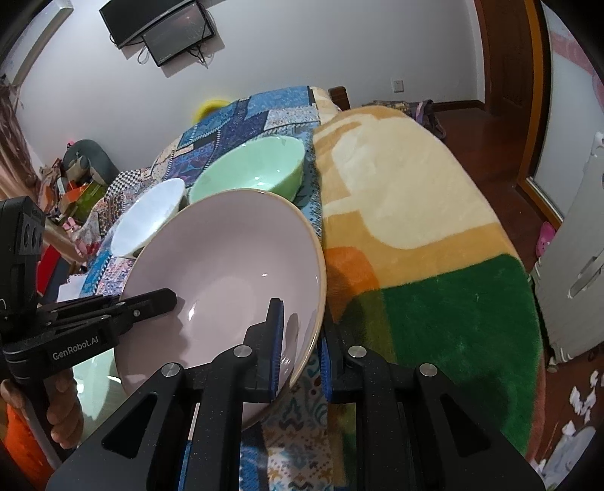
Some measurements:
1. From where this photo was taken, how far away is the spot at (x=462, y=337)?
11.3 cm
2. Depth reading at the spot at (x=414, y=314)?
13.5 cm
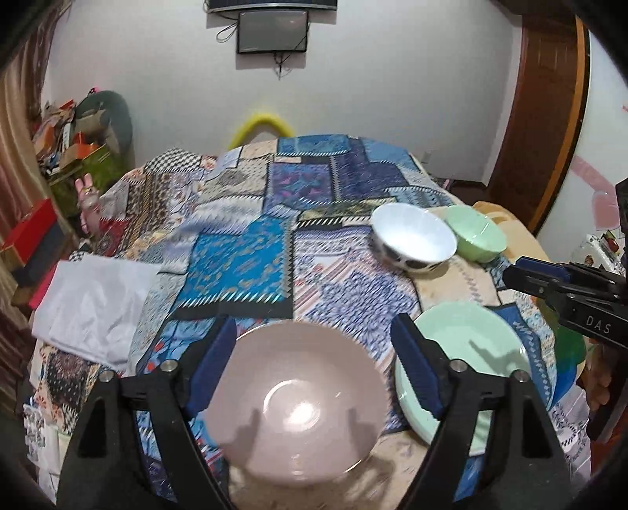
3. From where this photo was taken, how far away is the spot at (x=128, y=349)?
37.1 cm
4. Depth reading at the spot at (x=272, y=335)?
22.5 cm
